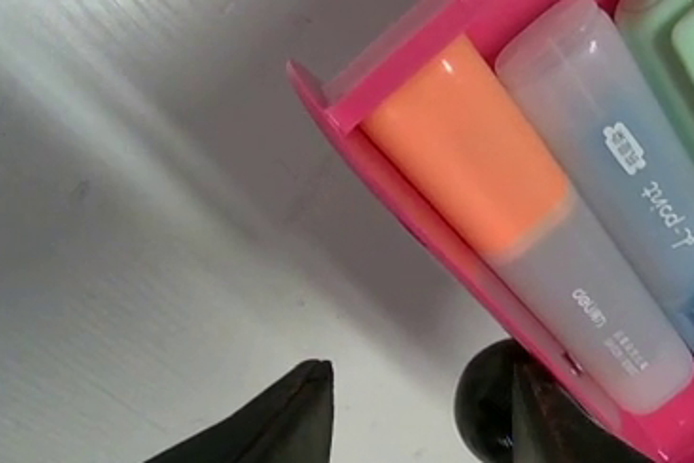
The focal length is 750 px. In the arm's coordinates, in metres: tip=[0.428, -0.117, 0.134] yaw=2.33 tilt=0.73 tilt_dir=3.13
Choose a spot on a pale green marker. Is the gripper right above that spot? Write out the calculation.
Pale green marker: at (685, 21)
Where the gripper would land: (240, 229)
Gap right in the image ≈ 0.046 m
Gap up in the image ≈ 0.067 m
Image right, in the arm's axes = (cos(yaw), sin(yaw)) = (cos(2.33), sin(2.33)) = (-0.688, 0.725)
Image up, in the arm's axes = (-sin(yaw), cos(yaw)) = (-0.725, -0.688)
Move = gap right × image right + gap up × image up = 0.046 × (-0.688, 0.725) + 0.067 × (-0.725, -0.688) = (-0.080, -0.013) m
Goal = tip + move = (0.428, -0.117) + (-0.080, -0.013) = (0.348, -0.130) m
Distance to move = √((-0.080)² + (-0.013)²) = 0.081 m
Lined up (within 0.02 m)? 0.081 ≥ 0.02, so no
